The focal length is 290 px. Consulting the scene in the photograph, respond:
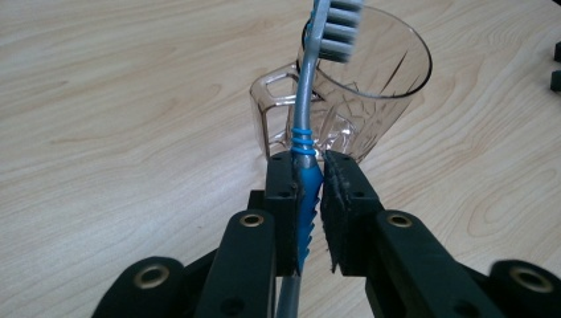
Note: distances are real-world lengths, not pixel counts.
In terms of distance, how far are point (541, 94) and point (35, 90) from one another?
504mm

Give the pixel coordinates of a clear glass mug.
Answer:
(351, 100)

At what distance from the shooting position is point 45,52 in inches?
10.18

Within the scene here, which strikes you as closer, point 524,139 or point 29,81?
point 29,81

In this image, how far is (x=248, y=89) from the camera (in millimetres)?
268

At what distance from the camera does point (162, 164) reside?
221mm

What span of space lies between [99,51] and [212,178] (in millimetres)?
171

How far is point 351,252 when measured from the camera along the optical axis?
0.080 m

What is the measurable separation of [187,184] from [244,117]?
0.077 metres

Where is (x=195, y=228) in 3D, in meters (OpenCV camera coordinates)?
(-0.060, 0.049, 0.202)

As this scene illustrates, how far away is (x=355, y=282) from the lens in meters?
0.198

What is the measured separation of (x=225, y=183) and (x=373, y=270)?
16.1 centimetres

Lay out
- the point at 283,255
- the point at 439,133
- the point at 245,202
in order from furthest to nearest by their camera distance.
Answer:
the point at 439,133
the point at 245,202
the point at 283,255

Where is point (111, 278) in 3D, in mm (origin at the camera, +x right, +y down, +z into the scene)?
(-107, 76, 180)

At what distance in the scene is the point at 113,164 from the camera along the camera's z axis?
8.51 inches

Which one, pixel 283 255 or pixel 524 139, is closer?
pixel 283 255

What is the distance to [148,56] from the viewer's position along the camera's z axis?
27.2 centimetres

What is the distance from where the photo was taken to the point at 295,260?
0.272ft
